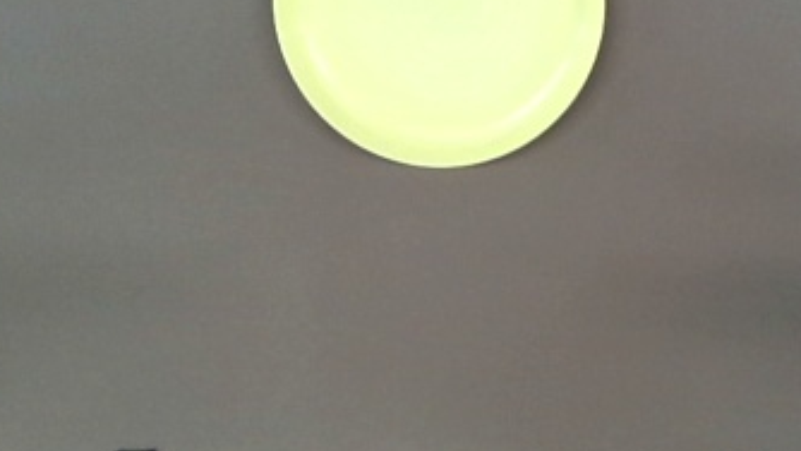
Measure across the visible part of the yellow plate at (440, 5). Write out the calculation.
Actual size ≈ 18.3 cm
Edges: (274, 0), (603, 0)
Apparent size = 603 - 274 = 329 px
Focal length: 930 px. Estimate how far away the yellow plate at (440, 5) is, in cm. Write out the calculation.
Depth = focal length · actual size / apparent size = 930 · 18.3 / 329 = 51.7 cm
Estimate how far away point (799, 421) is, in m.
0.583
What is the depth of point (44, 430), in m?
0.593
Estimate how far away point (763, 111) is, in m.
0.540
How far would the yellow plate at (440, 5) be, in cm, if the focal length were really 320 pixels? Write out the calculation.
Depth = focal length · actual size / apparent size = 320 · 18.3 / 329 = 17.8 cm
